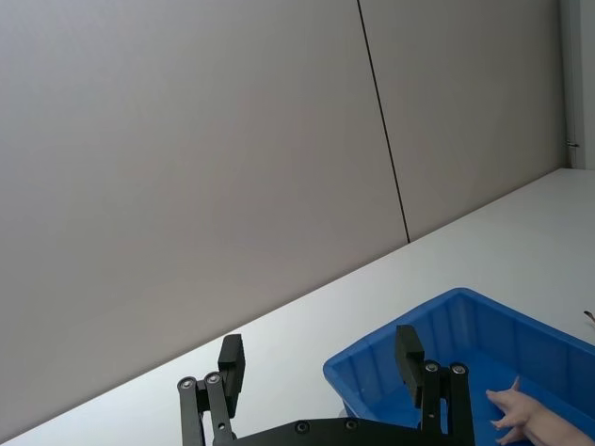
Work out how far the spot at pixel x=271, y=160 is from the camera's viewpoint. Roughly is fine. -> 55 cm.
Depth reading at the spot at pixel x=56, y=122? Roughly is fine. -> 44 cm.
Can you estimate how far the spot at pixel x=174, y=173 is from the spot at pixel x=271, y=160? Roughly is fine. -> 14 cm.
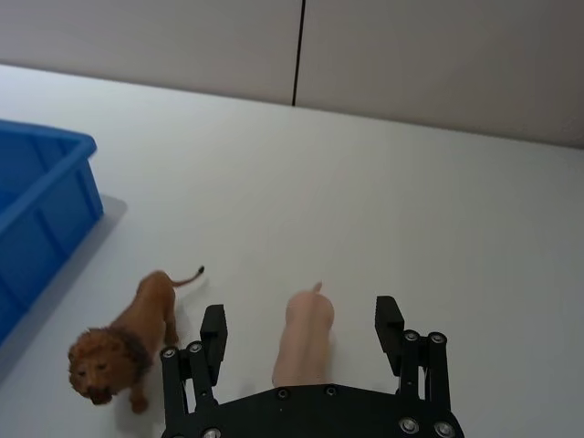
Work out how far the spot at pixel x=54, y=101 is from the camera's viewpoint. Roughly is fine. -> 45 cm.
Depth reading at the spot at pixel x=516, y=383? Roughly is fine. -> 24 cm.
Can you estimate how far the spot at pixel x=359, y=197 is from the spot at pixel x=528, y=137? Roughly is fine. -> 28 cm.
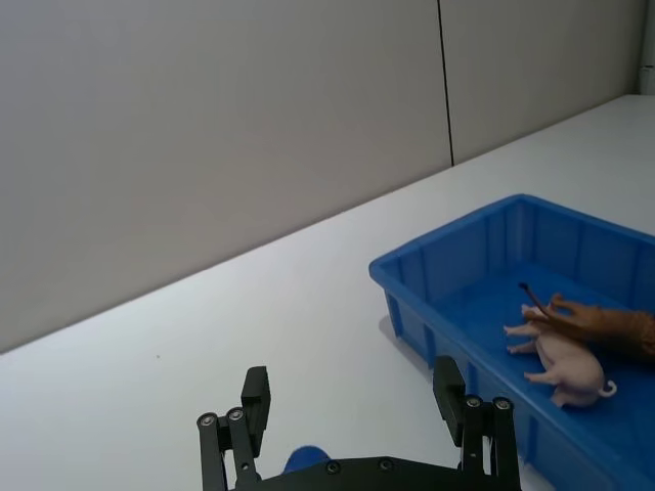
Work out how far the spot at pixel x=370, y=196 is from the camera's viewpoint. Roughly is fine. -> 62 cm.
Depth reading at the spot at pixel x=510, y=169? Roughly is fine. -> 60 cm.
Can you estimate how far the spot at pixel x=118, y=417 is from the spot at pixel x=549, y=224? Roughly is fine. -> 41 cm.
